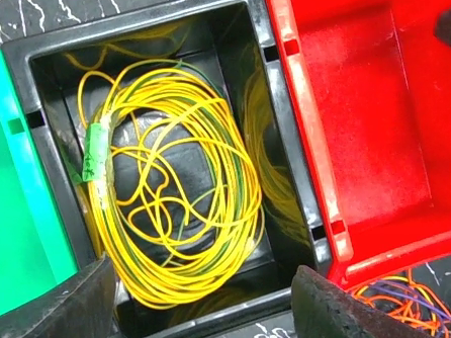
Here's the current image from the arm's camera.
For the red plastic bin at (415, 136) versus the black bin at (206, 29) in the camera frame, the vertical direction is down.
If the black bin at (206, 29) were picked up and set down at the green tape tag, it would have traveled across the image to the left.
From the camera's view, relative to the black bin at (206, 29), the red plastic bin at (415, 136) is on the right.
Vertical direction of the black bin at (206, 29) from the green tape tag in the frame: up
